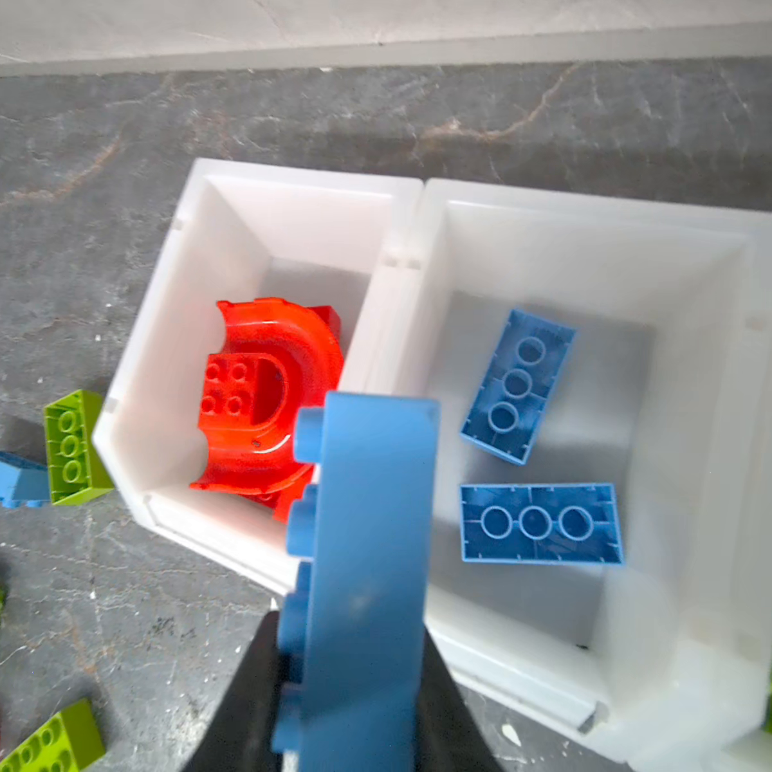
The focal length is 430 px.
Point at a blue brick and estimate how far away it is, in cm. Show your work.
Position in the image: (534, 344)
Edges: (491, 452), (546, 320)
Span in pixels = √((546 - 491)² + (452 - 320)²) = 143 px
Real span ≈ 6.3 cm
Distance from the camera = focal length · real span / span in pixels = 430 · 6.3 / 143 = 18.9 cm
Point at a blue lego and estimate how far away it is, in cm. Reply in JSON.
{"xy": [522, 523], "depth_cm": 18.5}
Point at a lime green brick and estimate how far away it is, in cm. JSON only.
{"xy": [63, 746], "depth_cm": 23.9}
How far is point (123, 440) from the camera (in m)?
0.205
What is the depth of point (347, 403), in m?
0.072
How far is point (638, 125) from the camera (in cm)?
23.5
